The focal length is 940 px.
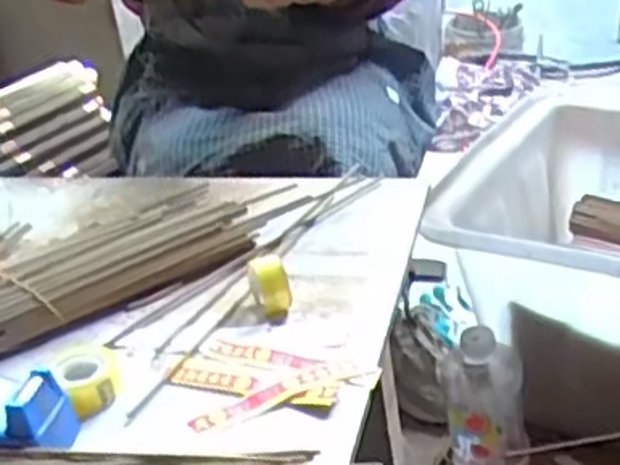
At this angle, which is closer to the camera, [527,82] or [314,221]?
[314,221]

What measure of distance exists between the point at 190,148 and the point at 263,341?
0.382 meters

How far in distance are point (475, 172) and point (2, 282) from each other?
2.295ft

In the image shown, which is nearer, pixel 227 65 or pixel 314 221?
pixel 314 221

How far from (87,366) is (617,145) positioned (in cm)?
83.2

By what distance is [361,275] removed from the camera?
0.726 meters

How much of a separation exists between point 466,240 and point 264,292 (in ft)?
1.234

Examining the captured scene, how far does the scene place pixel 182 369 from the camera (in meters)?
0.632

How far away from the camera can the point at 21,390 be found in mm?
562

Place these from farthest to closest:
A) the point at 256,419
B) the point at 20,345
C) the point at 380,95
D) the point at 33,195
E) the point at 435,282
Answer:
the point at 435,282
the point at 380,95
the point at 33,195
the point at 20,345
the point at 256,419

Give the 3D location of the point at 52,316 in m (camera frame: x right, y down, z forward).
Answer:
(-0.183, 0.060, 0.681)

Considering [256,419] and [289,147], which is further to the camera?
[289,147]

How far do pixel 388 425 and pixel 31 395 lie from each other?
388 millimetres

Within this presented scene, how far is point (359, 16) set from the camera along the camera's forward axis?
1.111m

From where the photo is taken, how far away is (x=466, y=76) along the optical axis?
205.9cm

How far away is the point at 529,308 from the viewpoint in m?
0.999

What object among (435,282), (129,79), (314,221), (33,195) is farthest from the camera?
(435,282)

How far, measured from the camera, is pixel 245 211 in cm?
76.1

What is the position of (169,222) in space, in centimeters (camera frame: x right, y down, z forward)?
(-10.9, -0.7, 74.0)

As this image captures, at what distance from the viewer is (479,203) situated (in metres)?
1.093

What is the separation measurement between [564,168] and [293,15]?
0.441 metres

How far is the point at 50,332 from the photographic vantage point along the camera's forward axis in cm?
68.3

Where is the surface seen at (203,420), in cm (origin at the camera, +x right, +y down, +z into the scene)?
(-6.5, 11.7, 58.2)
